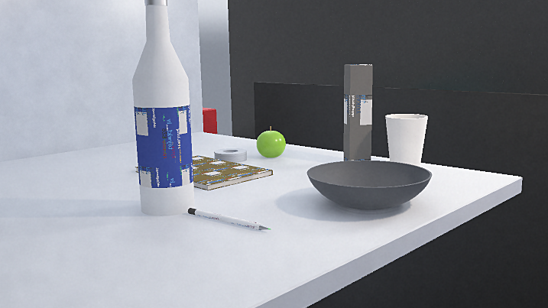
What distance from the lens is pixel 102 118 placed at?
1.347 m

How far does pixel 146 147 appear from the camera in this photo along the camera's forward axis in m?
0.769

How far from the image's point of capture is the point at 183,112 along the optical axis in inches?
30.48

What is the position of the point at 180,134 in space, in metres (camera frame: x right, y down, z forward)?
(-0.127, -0.026, 0.773)

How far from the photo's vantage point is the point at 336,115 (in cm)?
152.1

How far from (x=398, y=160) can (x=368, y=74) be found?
0.567 feet

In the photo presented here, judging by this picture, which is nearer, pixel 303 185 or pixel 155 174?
pixel 155 174

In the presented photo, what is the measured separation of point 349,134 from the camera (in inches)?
42.16

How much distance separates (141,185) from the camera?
0.791 metres

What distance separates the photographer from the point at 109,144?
4.488 ft

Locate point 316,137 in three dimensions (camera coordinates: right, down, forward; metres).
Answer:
(0.121, -0.045, 1.581)

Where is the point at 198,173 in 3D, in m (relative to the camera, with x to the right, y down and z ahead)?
(-0.134, 0.034, 1.003)

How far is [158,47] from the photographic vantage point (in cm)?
75.8

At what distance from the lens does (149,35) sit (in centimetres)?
76.1

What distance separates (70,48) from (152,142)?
2.047ft

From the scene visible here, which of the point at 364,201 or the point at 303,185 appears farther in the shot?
the point at 303,185

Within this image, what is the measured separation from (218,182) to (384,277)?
0.736m

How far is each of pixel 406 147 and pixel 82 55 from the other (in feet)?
2.491

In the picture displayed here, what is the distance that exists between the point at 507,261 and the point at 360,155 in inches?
18.22

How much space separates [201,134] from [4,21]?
21.51 inches
